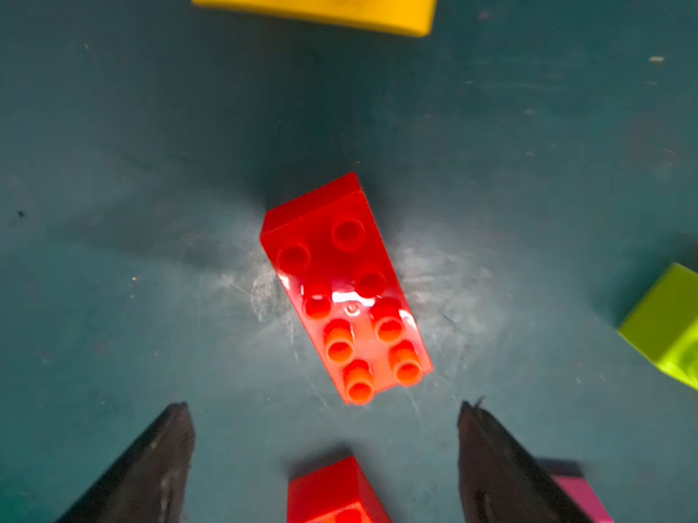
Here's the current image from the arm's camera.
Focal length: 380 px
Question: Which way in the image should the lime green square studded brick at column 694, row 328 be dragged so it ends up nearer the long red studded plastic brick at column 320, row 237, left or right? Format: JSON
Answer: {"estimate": "left"}

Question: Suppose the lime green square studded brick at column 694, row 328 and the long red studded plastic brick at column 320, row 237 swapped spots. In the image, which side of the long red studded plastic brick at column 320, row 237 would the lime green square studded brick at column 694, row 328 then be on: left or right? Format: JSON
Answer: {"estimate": "left"}

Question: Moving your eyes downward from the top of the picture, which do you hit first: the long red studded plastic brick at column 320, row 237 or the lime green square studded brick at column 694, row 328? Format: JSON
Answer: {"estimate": "the long red studded plastic brick"}

